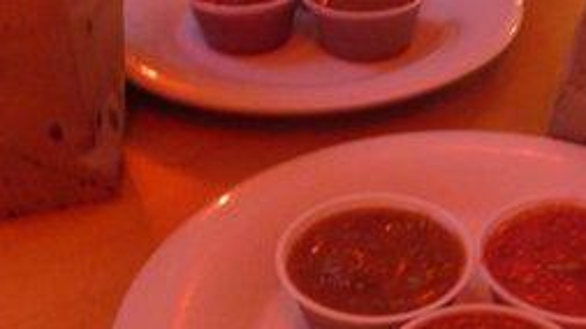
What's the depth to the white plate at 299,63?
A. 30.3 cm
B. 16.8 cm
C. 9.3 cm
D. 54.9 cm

D. 54.9 cm

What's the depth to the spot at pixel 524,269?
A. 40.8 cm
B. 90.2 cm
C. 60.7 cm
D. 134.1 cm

A. 40.8 cm

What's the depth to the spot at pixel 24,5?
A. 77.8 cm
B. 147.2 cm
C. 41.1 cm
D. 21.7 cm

C. 41.1 cm

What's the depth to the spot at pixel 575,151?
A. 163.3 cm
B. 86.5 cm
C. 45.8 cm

C. 45.8 cm

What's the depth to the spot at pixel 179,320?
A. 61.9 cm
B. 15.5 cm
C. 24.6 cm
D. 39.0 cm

D. 39.0 cm

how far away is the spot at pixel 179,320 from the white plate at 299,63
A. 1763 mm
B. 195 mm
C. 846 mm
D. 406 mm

B. 195 mm

